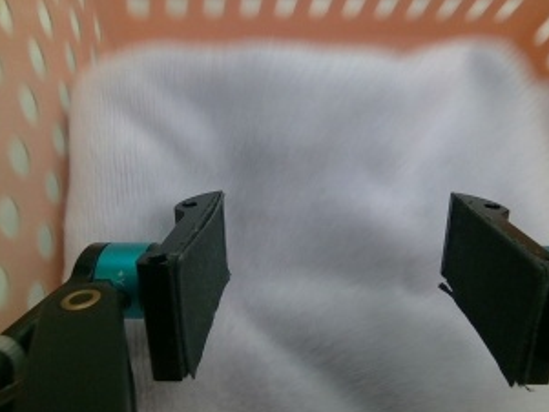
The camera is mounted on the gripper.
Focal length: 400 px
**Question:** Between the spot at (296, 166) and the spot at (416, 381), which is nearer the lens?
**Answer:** spot at (416, 381)

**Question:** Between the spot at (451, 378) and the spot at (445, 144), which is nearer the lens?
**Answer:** spot at (451, 378)

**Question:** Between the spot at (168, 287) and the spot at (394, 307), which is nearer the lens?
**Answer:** spot at (168, 287)

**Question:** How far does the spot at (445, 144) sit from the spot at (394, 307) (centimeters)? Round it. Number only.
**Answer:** 8

